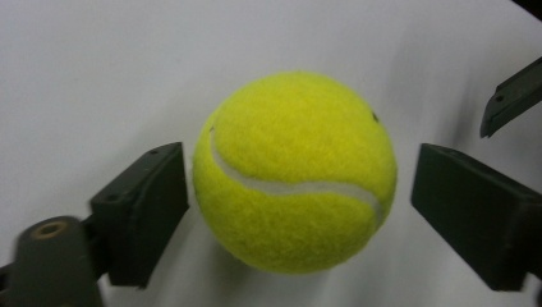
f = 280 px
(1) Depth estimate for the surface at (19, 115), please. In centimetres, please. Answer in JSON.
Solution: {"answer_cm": 11.0}
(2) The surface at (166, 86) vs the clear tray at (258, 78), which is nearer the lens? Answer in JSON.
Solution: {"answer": null}
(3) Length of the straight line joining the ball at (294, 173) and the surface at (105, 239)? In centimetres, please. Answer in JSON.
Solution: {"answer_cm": 4.6}
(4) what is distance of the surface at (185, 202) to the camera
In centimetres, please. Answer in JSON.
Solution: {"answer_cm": 9.8}
